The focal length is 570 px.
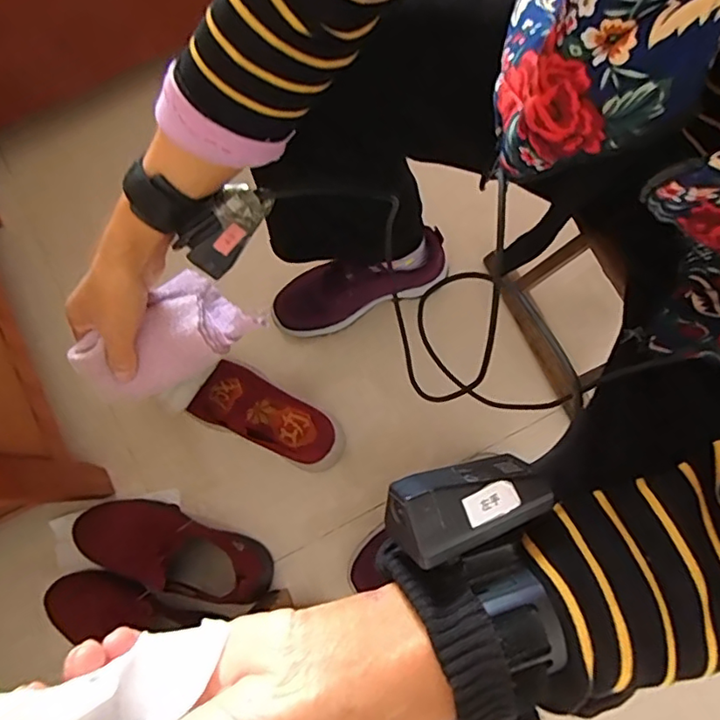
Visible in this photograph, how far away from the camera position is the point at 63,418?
0.75 metres

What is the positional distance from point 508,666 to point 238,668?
10.2 centimetres

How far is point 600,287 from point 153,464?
2.184 feet

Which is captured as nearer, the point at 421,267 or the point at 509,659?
the point at 509,659

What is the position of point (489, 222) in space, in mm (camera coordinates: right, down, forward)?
(177, -187, 779)

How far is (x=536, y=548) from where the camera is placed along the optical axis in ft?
0.80

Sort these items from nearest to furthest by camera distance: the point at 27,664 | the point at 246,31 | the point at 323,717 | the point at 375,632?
the point at 323,717, the point at 375,632, the point at 246,31, the point at 27,664

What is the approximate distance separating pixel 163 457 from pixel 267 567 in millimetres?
199

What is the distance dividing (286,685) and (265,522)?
546mm

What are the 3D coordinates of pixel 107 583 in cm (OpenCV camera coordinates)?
(-29.9, 26.5, 67.9)

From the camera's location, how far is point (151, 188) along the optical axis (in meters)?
0.37

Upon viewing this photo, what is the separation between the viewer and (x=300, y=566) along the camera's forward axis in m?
0.71

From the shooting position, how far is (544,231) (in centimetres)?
52.2

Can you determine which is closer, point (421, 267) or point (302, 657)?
point (302, 657)

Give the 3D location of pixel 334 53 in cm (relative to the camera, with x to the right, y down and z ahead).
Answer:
(-1.5, -17.4, 32.6)

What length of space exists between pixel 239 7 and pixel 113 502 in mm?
606

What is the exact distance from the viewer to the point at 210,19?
1.029ft

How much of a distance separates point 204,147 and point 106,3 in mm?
508

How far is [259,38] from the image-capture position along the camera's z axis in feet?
1.01

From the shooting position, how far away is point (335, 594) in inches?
27.25

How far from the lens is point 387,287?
735 mm

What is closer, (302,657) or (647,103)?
(302,657)

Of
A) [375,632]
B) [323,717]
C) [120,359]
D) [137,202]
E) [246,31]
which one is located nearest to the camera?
[323,717]
